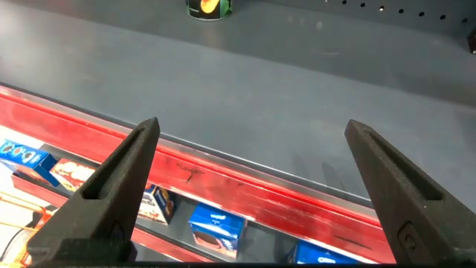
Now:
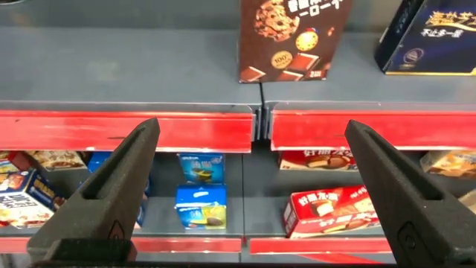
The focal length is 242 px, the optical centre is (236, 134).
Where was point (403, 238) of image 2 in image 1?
on the gripper
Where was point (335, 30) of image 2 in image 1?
out of view
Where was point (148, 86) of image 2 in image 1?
hidden
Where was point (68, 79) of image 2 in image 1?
[323, 155]
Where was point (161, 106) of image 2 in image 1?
hidden
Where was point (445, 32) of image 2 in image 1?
out of view
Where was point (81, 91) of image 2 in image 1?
[345, 181]
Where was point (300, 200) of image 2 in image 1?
out of view
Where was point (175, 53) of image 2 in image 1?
[438, 151]
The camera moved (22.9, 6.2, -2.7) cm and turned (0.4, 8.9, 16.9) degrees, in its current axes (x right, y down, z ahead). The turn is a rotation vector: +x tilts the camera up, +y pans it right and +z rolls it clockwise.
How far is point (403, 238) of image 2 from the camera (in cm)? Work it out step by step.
Same point in image 1: it moves with the camera, so can't triangulate
Depth by eye ≈ 7.8 cm
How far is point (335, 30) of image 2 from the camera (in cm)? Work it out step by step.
Same point in image 1: out of view, so can't triangulate
Depth by eye ≈ 22.3 cm
